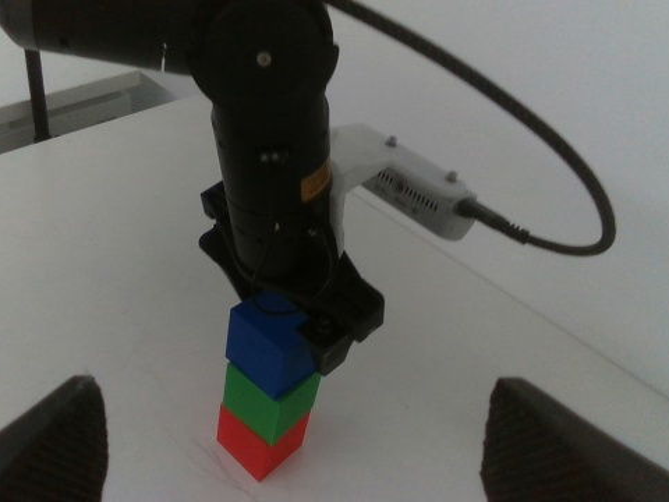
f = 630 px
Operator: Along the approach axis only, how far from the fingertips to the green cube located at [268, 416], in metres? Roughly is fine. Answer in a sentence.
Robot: The forward offset of the green cube located at [268, 416] from the gripper's fingertips along the gripper's pointing direction is 0.27 m.
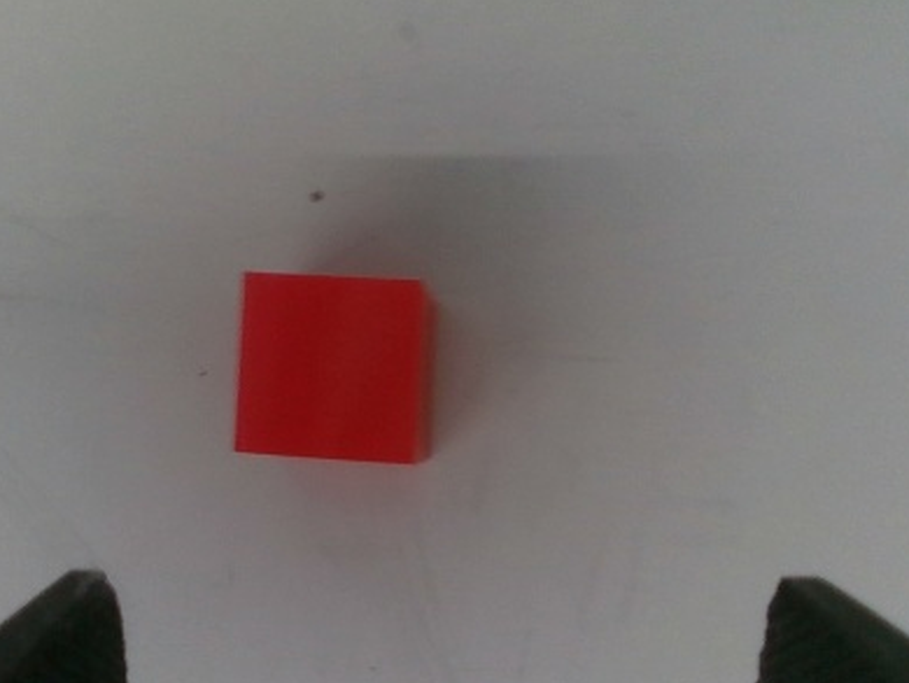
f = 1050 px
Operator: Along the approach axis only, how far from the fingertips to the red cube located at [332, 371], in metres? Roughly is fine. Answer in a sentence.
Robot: The forward offset of the red cube located at [332, 371] from the gripper's fingertips along the gripper's pointing direction is 0.17 m.
